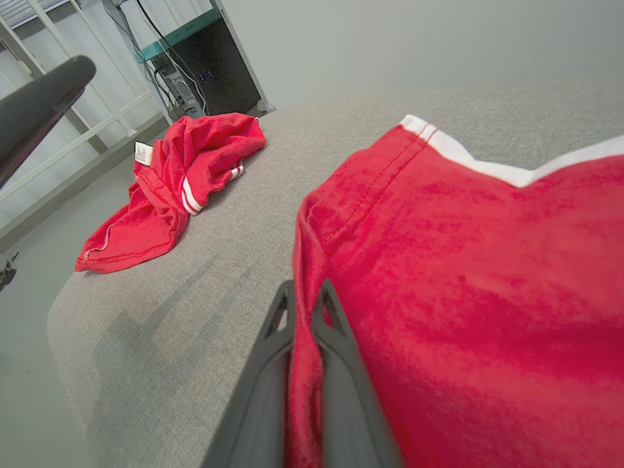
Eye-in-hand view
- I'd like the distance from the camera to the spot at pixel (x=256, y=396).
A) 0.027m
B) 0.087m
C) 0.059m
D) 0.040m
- C
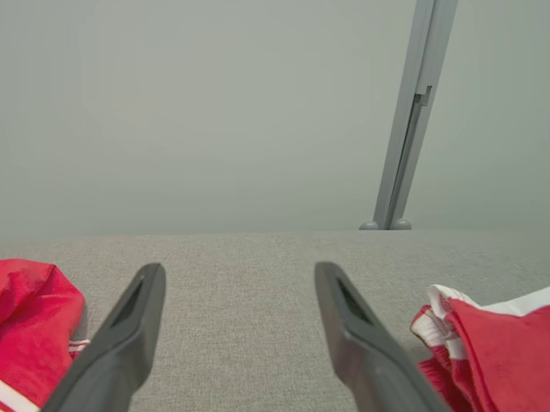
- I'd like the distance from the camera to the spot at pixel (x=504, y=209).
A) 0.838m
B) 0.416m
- A
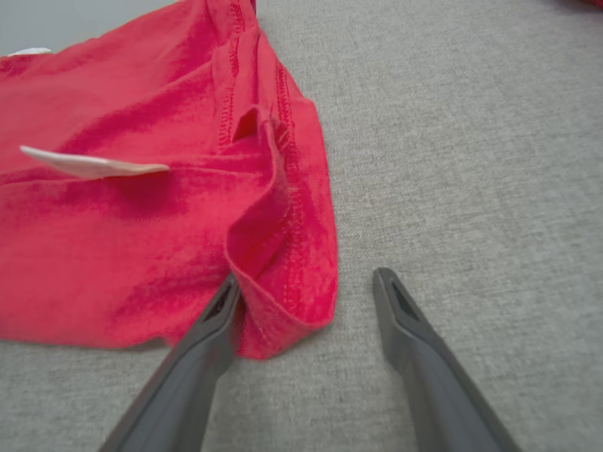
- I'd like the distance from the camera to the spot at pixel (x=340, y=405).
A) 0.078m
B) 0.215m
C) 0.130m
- A
